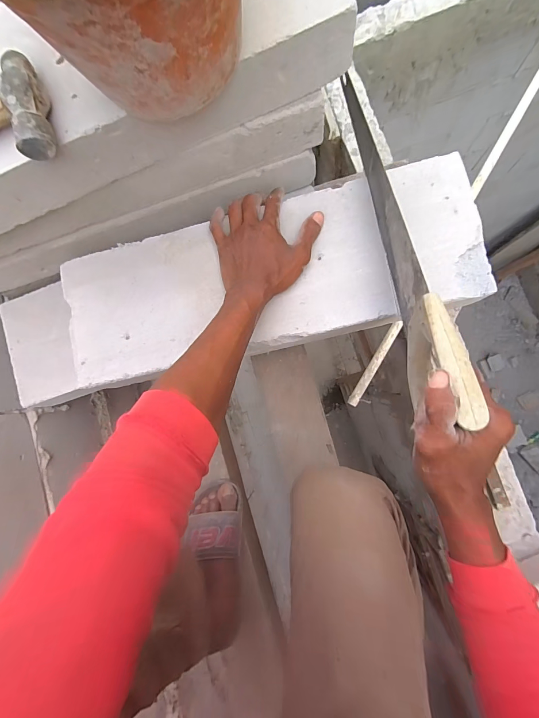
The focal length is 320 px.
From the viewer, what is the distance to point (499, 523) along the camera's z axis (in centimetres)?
71.6

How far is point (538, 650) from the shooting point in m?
0.27

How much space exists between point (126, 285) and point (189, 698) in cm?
102.6

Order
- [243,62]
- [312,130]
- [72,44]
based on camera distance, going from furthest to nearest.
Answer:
[312,130] → [243,62] → [72,44]

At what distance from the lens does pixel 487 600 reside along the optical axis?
28.0 cm

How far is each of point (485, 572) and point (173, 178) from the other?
22.71 inches

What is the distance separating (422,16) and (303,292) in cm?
93.7

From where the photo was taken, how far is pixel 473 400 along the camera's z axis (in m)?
0.27

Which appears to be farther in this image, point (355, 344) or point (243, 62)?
point (355, 344)

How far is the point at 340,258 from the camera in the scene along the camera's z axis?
44.2 cm

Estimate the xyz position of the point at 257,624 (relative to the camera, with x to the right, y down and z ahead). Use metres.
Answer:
(-0.024, 0.518, 0.629)

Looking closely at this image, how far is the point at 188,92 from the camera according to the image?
0.972 ft

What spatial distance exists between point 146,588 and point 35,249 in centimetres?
53.7

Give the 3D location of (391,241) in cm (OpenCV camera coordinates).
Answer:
(15.1, -14.6, 40.2)

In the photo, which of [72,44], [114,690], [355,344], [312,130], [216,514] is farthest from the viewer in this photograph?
[355,344]

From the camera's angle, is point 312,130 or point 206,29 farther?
point 312,130

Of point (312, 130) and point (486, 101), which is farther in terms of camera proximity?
point (486, 101)

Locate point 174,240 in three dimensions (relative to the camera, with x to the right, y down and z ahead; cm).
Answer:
(-14.1, -17.5, 47.7)

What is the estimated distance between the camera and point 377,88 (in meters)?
1.01

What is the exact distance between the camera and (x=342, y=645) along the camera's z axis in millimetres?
357

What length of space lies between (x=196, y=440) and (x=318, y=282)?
275mm

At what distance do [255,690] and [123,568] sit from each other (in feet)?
2.14

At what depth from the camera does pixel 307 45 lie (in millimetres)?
328
